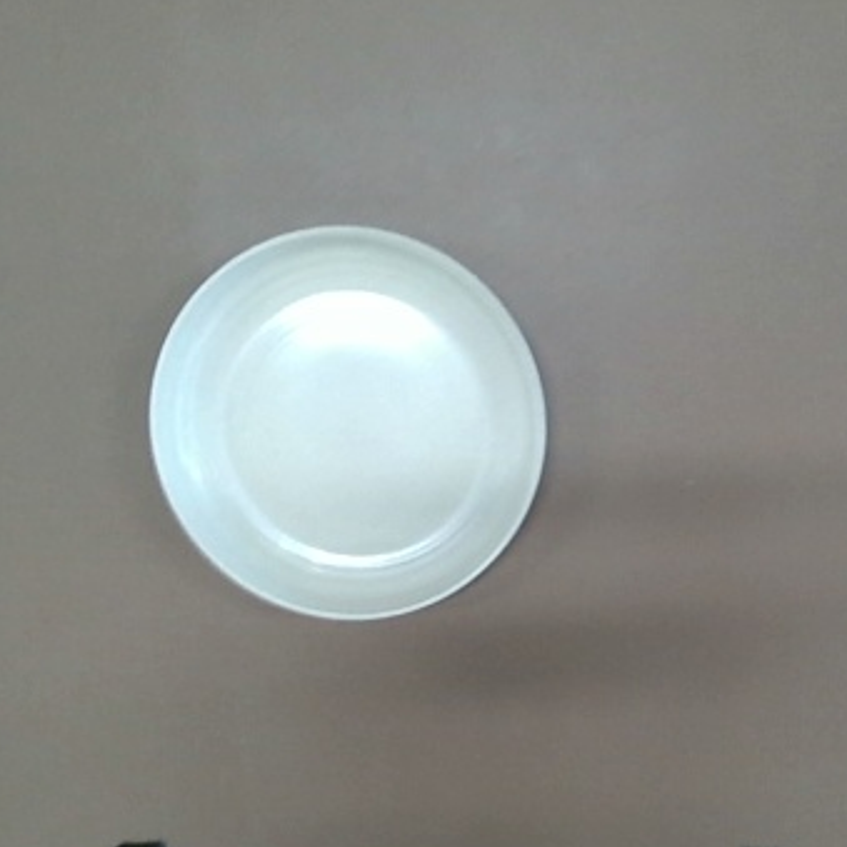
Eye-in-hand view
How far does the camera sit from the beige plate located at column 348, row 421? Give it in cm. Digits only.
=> 50.5
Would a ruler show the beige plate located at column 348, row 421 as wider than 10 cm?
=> Yes.
